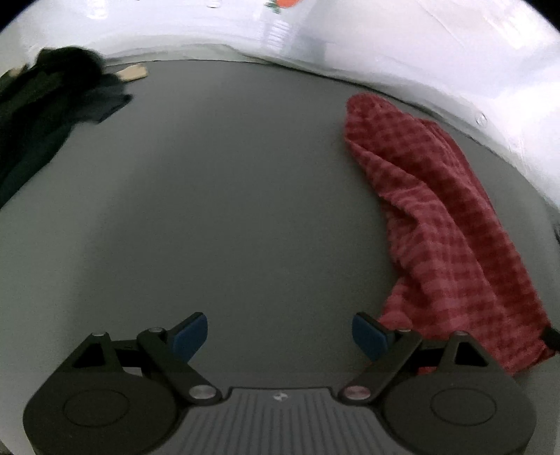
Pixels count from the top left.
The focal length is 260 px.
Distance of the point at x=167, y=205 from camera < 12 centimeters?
Nope.
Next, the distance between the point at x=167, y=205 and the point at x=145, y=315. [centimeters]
Just about 10.5 centimeters.
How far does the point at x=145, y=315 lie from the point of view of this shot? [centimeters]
18.6 centimeters.
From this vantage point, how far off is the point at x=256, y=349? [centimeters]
Somewhere near 18.8 centimeters.
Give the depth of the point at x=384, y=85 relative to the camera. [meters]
The camera is 0.388 meters from the point at x=384, y=85.
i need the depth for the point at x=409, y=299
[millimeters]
That's 190 millimeters.
